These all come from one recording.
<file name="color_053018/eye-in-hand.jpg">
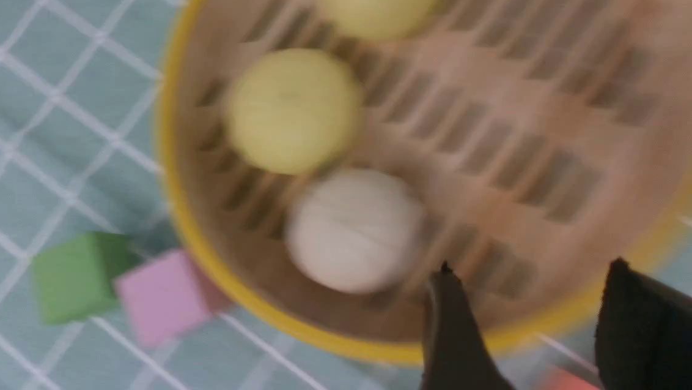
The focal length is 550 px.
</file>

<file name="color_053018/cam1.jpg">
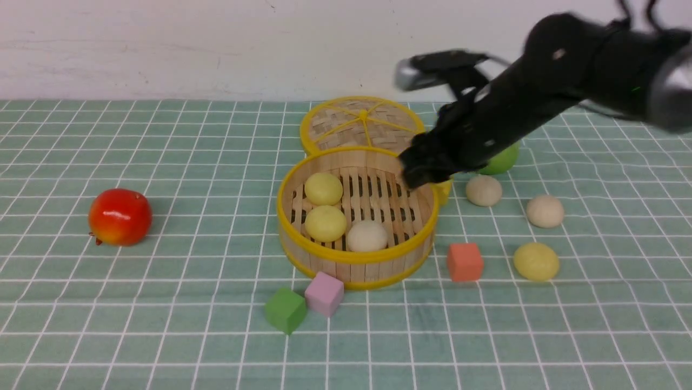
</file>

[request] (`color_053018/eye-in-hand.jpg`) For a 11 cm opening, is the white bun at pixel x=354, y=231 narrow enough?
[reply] Yes
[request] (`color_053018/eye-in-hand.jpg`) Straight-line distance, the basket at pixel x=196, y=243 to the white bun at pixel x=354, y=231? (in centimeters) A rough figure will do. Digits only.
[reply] 7
